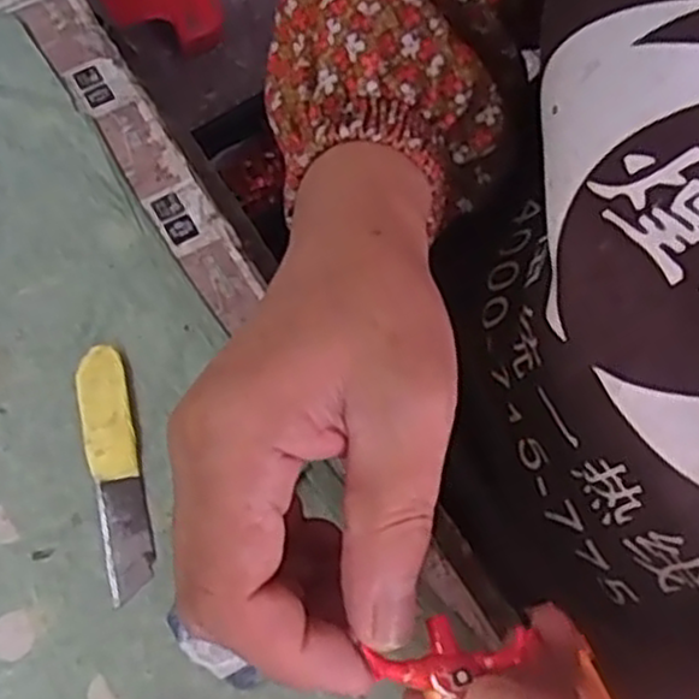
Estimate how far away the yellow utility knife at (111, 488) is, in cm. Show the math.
Edge pixels: (95, 346), (133, 596)
Actual span parallel to the image plane ≈ 10.1 cm
Span in the image = √((133 - 95)² + (596 - 346)²) = 253 px
Focal length ≈ 870 px
Distance from the camera = focal length × actual span / span in the image = 870 × 10.1 / 253 = 34.7 cm
